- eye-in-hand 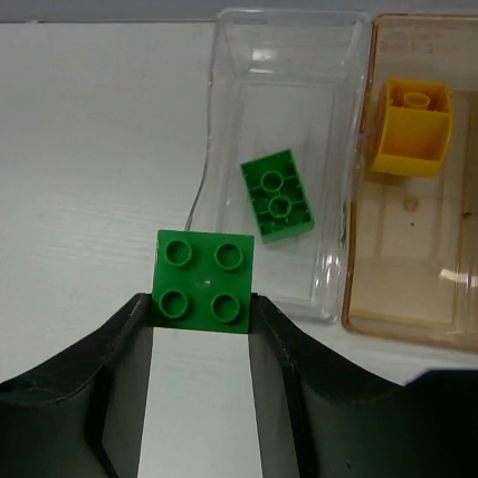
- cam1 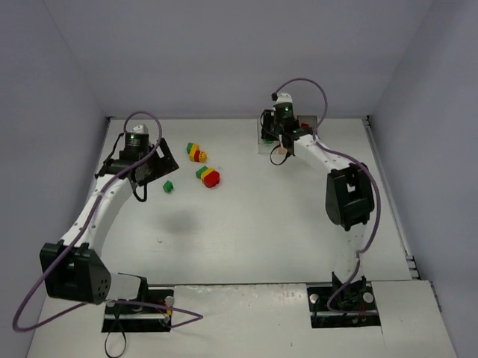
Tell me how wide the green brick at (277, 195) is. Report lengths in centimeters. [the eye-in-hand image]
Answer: 3.1cm
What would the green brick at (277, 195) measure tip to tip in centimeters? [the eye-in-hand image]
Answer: 4.9cm
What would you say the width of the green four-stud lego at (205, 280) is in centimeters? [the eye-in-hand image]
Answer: 3.1cm
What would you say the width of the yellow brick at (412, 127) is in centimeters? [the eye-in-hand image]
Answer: 3.3cm
